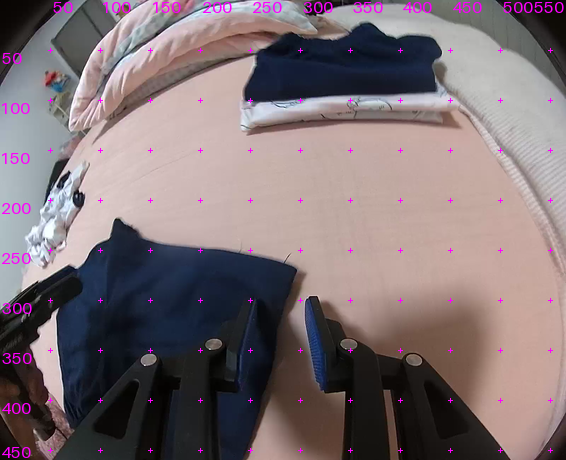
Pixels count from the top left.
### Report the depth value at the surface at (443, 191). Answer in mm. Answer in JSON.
{"value_mm": 136}

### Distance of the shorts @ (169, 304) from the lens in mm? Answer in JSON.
{"value_mm": 147}

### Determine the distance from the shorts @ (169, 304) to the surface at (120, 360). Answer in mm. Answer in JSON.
{"value_mm": 84}

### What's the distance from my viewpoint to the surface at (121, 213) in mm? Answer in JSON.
{"value_mm": 243}

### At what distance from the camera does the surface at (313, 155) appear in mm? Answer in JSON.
{"value_mm": 184}

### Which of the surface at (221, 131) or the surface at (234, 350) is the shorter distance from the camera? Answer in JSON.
{"value": "surface at (234, 350)"}

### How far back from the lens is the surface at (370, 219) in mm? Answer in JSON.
{"value_mm": 145}

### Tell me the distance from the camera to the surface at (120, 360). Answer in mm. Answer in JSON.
{"value_mm": 132}

